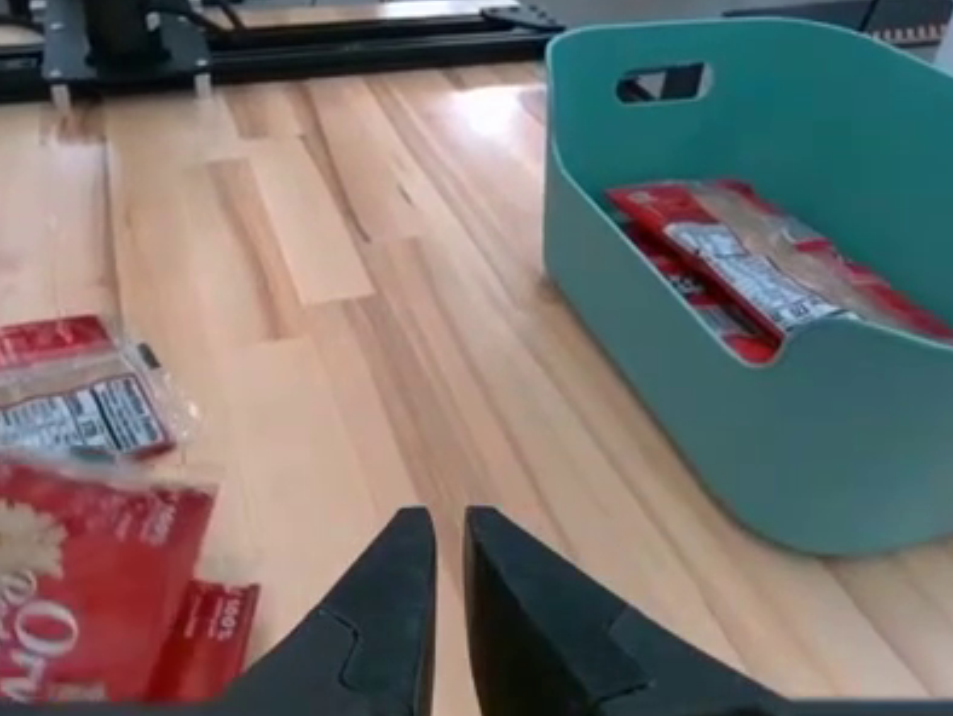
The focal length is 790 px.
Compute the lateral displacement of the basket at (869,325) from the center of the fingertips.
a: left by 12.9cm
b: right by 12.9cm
b
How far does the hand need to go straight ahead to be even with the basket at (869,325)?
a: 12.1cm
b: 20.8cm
a
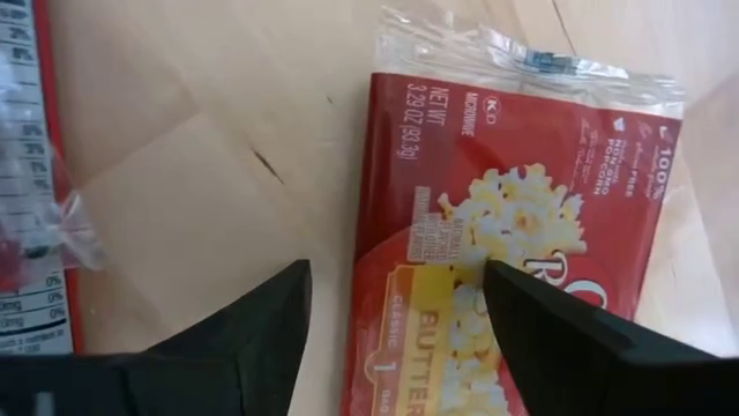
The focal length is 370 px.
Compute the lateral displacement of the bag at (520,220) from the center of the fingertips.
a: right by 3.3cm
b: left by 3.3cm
a
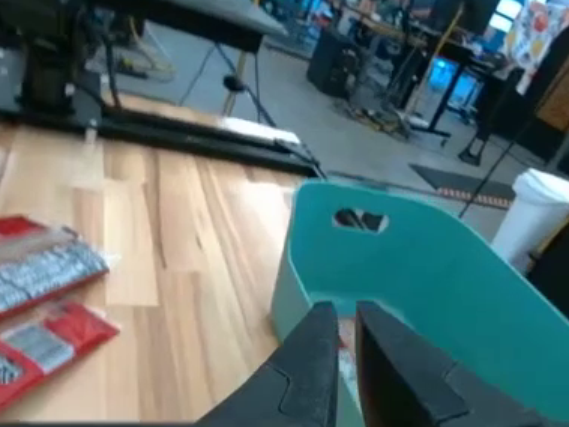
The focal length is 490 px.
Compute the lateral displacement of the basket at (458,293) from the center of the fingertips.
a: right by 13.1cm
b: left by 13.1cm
a
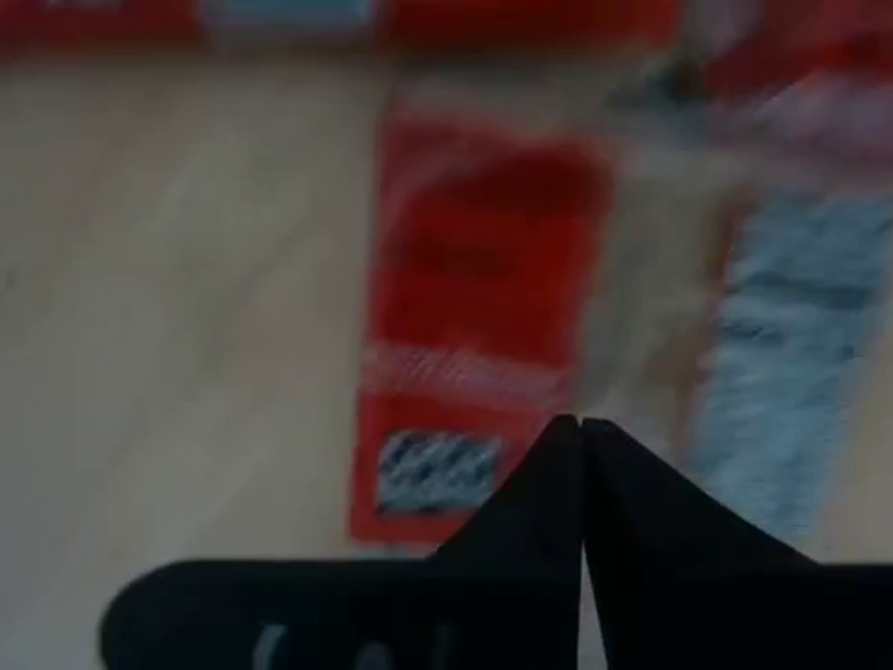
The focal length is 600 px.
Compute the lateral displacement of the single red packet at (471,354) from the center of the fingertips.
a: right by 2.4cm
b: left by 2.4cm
b
